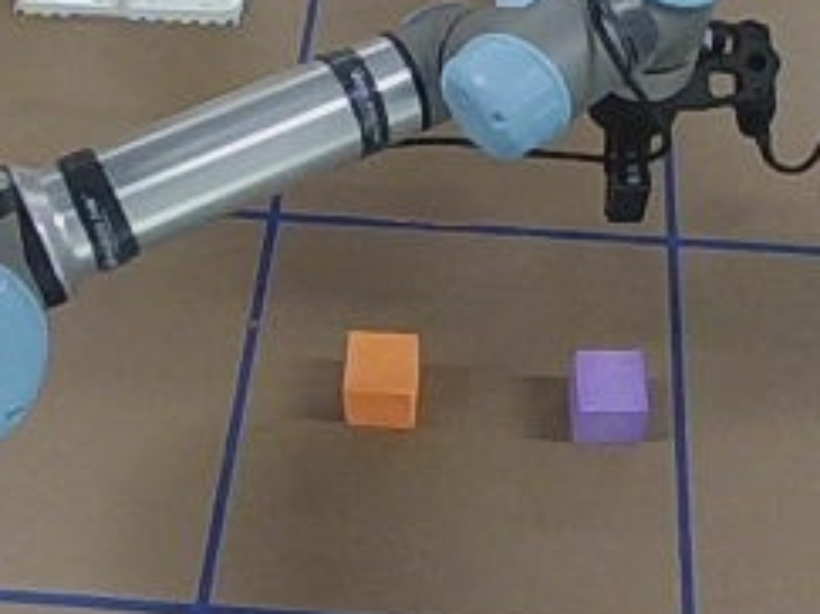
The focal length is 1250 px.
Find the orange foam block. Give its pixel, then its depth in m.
(383, 369), 1.076 m
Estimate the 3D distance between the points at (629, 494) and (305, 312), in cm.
34.6
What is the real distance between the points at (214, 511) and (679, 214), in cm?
54.2
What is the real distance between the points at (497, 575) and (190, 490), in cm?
27.5
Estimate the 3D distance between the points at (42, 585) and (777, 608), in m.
0.606
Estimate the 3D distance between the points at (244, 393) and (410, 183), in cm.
28.4
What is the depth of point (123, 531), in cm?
106.0
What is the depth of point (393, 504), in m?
1.070
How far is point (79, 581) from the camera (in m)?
1.032
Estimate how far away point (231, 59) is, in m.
1.370
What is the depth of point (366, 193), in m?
1.264
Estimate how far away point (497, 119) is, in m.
0.746
